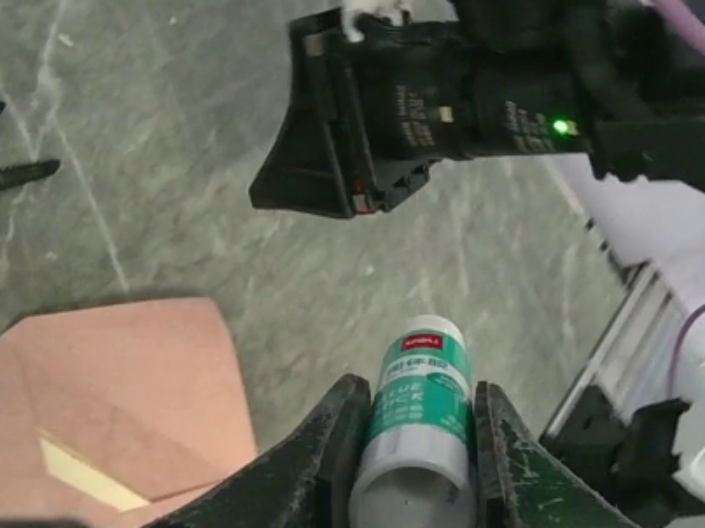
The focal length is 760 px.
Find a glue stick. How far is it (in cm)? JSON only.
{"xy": [411, 511], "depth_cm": 8.4}
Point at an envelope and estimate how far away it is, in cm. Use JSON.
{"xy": [91, 427], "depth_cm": 42.1}
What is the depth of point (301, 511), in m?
0.083
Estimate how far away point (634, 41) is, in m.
0.306
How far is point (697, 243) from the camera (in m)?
0.805
